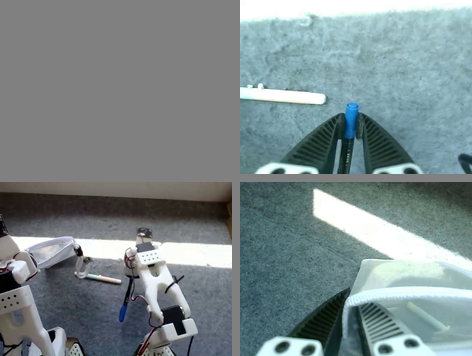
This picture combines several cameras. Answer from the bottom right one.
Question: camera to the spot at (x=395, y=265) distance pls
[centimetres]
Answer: 27.4 centimetres

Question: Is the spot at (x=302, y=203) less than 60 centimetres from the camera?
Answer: yes

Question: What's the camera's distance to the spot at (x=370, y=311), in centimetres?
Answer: 10.3 centimetres

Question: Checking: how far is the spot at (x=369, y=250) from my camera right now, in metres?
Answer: 0.295 metres

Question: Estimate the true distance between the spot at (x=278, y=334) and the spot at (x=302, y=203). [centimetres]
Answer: 23.5 centimetres

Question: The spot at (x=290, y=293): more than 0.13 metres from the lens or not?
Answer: yes

